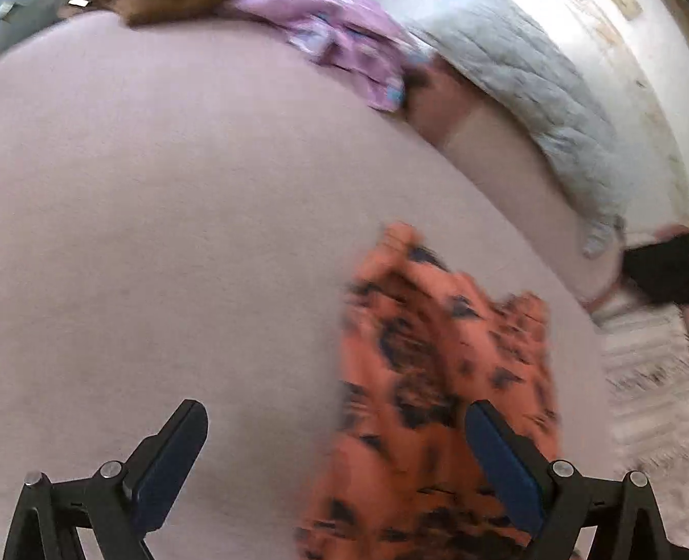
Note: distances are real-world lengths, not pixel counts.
Please compute the straight-line distance between the point at (x=166, y=194) and the point at (x=541, y=475).
23.8 cm
If I'm looking through this camera, how far away is the point at (x=310, y=486)?
14.8 cm
Please determine whether the point at (x=196, y=536) is closer to the camera than the point at (x=216, y=166).
Yes
Is the point at (x=189, y=128) farther from the camera than the point at (x=232, y=98), or is it the other way around?
The point at (x=232, y=98)
The point at (x=166, y=194) — depth?
18.3 cm
how far is it the point at (x=196, y=536) to the point at (x=310, y=486)
7.2 cm
Could you work out the distance between the point at (x=232, y=98) and the point at (x=189, y=128)?
7.7 cm
